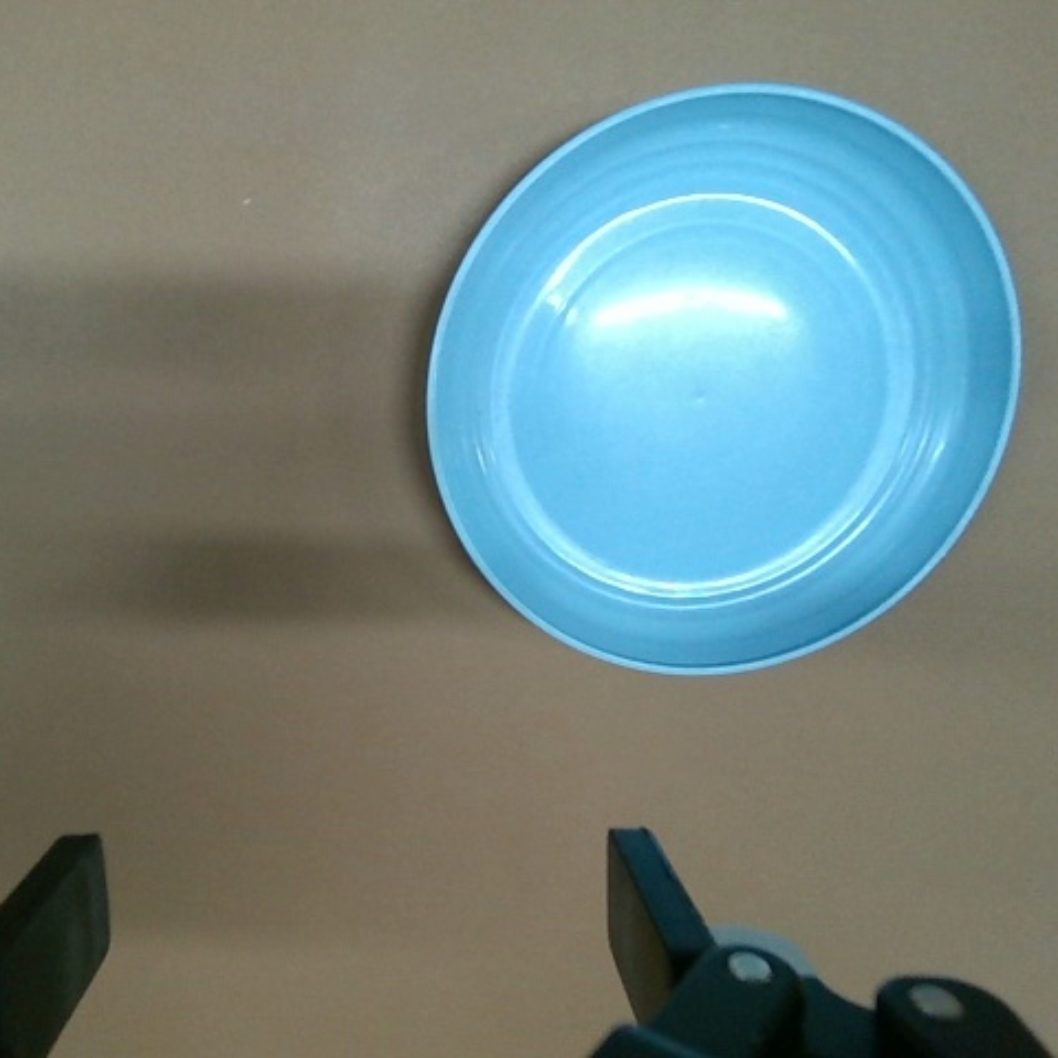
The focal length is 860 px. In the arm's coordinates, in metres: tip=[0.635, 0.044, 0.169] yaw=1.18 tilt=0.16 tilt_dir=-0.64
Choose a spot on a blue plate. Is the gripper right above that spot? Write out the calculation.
Blue plate: at (726, 362)
Where the gripper would land: (398, 572)
Gap right in the image ≈ 0.117 m
Gap up in the image ≈ 0.078 m
Image right, in the arm's axes = (cos(yaw), sin(yaw)) = (cos(1.18), sin(1.18)) = (0.381, 0.925)
Image up, in the arm's axes = (-sin(yaw), cos(yaw)) = (-0.925, 0.381)
Move = gap right × image right + gap up × image up = 0.117 × (0.381, 0.925) + 0.078 × (-0.925, 0.381) = (-0.028, 0.138) m
Goal = tip + move = (0.635, 0.044) + (-0.028, 0.138) = (0.607, 0.182) m
Length of the move = √((-0.028)² + 0.138²) = 0.141 m
Lined up (within 0.02 m)? 0.141 ≥ 0.02, so no
